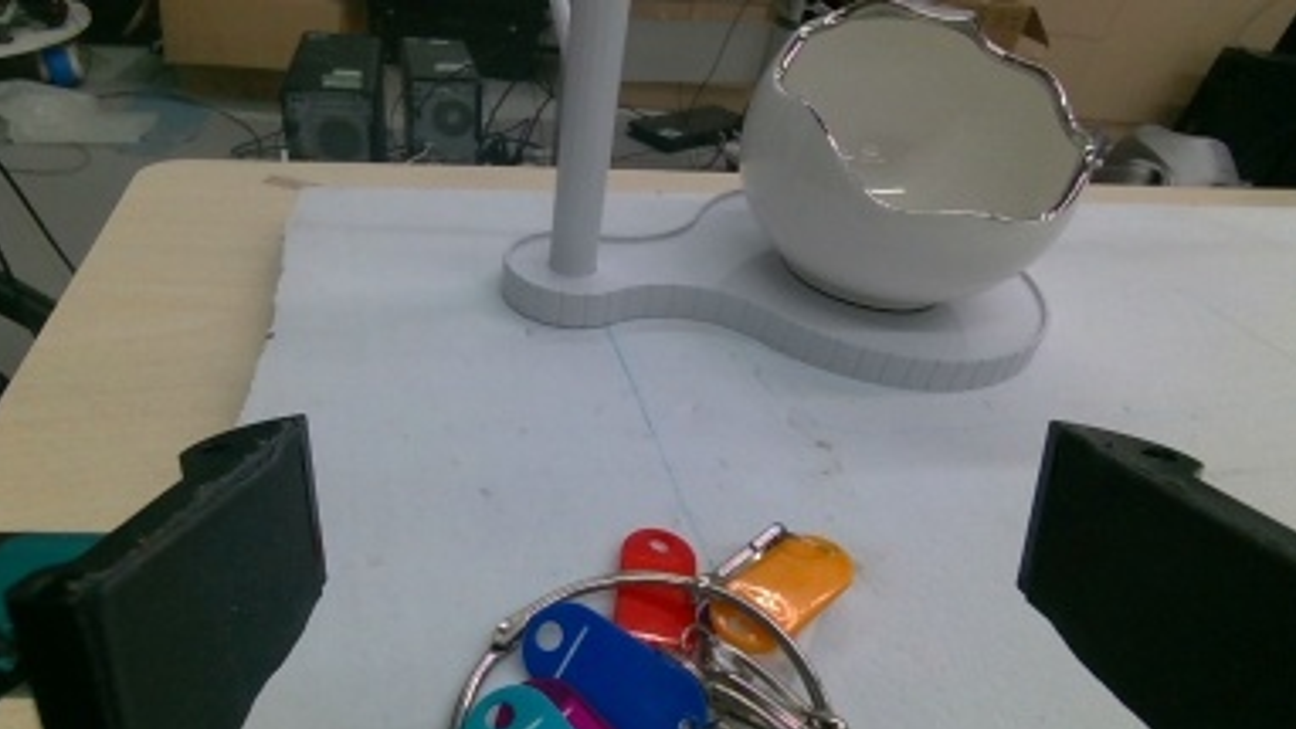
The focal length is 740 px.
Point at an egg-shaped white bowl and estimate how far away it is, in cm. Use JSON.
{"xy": [917, 154], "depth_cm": 35.0}
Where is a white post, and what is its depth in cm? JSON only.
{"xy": [585, 184], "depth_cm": 28.7}
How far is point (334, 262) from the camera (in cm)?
32.1
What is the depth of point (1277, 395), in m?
0.333
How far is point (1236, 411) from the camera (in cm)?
31.9
